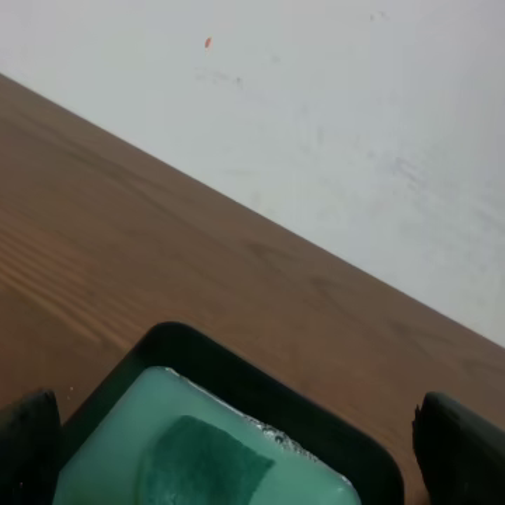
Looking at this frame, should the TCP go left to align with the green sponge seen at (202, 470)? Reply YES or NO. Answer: YES
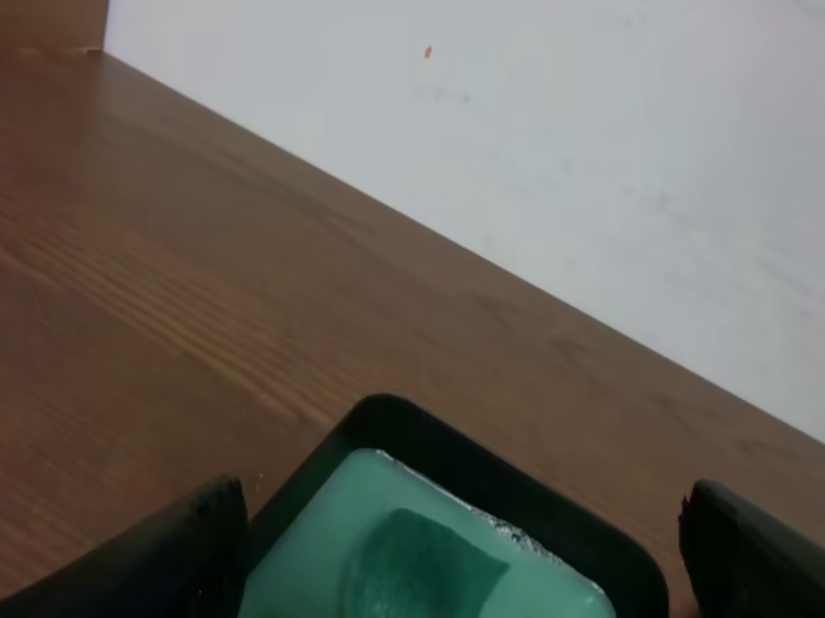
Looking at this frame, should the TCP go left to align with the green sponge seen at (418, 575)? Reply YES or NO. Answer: YES
